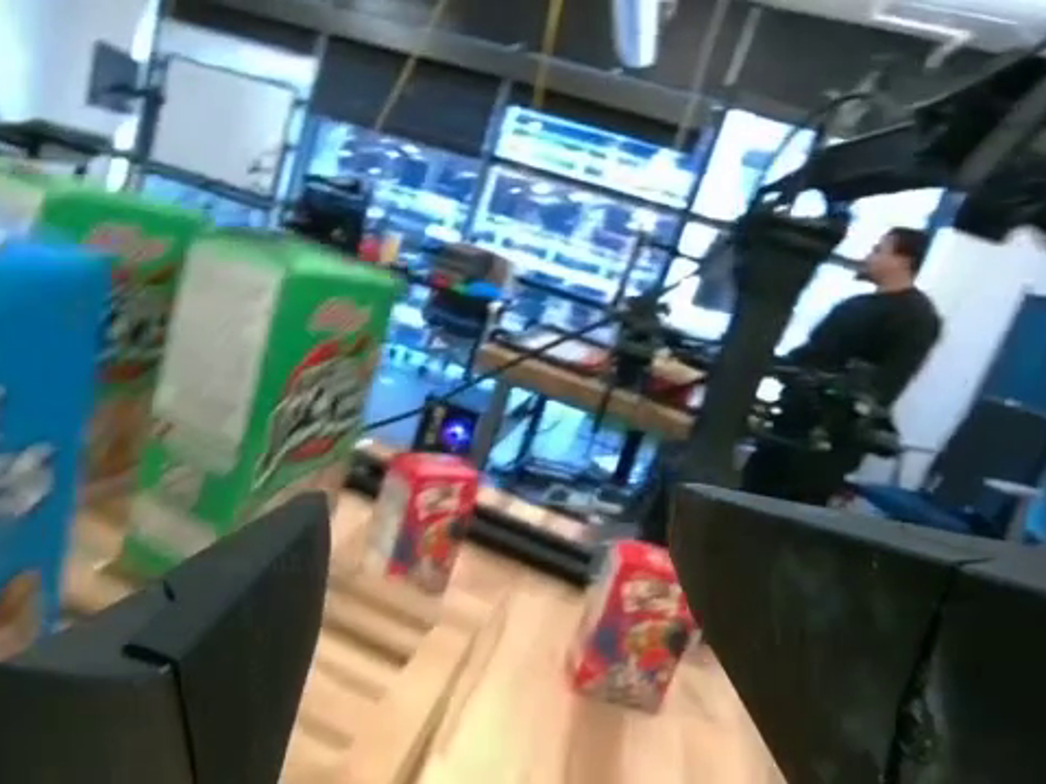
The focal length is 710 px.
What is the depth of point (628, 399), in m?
2.127
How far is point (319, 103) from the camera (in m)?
3.953
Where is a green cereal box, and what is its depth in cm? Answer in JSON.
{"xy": [142, 229], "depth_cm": 25.5}
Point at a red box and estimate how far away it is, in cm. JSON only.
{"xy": [635, 623], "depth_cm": 55.8}
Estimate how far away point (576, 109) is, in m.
3.821
